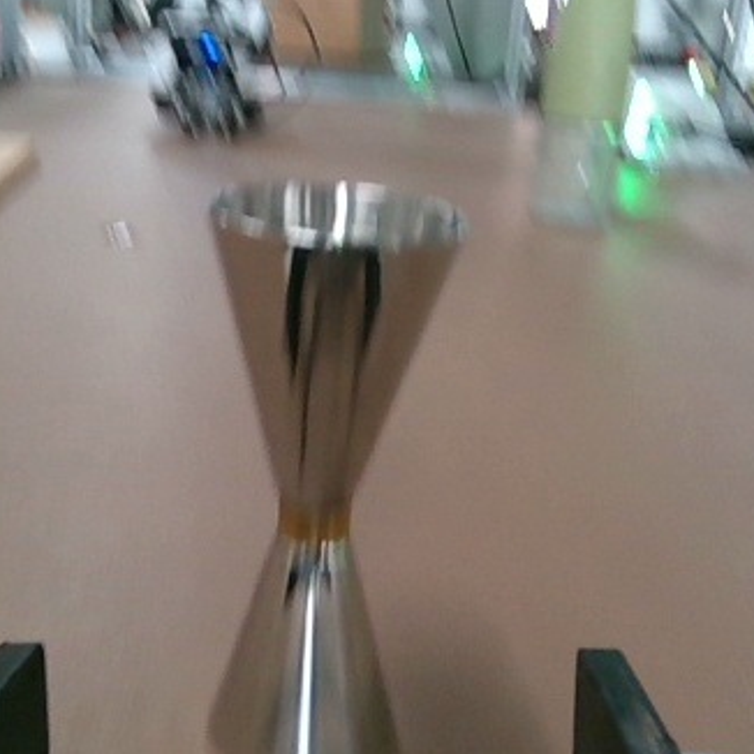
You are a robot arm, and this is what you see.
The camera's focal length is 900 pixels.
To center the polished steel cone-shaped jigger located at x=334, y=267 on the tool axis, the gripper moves 4 mm right and 73 mm up.
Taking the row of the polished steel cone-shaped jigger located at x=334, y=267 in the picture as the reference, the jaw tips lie below it.
